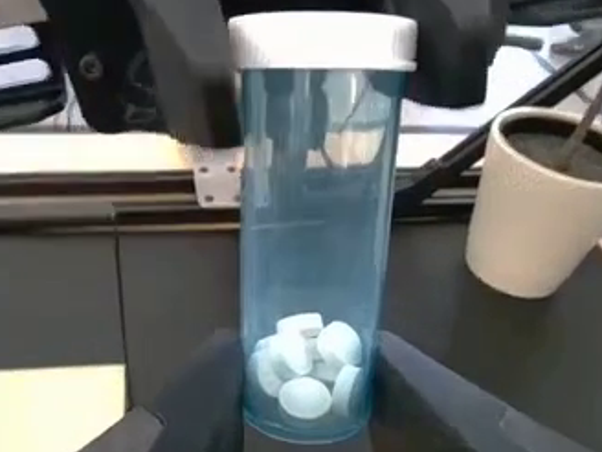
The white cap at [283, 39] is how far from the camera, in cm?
8.0 centimetres.
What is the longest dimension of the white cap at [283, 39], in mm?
26 millimetres.
